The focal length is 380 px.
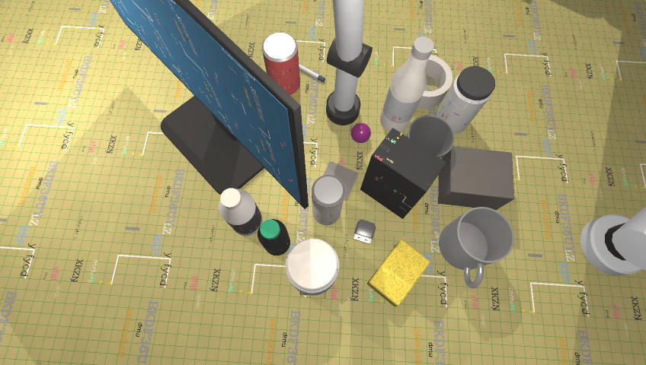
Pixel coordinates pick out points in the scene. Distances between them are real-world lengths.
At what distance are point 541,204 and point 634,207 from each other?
0.179 meters

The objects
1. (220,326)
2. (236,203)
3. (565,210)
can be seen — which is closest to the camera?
(236,203)

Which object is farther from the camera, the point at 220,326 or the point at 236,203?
the point at 220,326

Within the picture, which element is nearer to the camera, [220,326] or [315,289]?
[315,289]

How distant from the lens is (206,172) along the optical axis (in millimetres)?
735

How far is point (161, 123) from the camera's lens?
77.0cm

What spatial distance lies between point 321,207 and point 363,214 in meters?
0.143

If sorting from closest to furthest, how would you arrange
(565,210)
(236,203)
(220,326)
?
1. (236,203)
2. (220,326)
3. (565,210)

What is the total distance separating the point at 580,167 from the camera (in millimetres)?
760

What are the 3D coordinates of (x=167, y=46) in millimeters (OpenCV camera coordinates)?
(-220, -194, 543)

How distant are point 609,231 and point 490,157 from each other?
0.245 meters

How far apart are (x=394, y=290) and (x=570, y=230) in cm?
36.4

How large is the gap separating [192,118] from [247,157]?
145 millimetres

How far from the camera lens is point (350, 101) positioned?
727mm

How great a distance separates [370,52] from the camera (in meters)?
0.624

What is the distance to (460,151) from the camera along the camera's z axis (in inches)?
27.03

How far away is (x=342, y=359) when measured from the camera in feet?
2.095

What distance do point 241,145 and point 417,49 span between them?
1.233ft

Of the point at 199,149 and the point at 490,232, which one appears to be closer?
the point at 490,232

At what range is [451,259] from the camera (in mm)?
672

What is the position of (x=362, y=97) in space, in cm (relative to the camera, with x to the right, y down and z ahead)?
(8.4, -17.9, 80.7)

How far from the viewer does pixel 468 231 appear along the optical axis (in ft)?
2.329

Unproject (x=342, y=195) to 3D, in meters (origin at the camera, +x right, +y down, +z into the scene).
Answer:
(0.030, 0.020, 0.594)
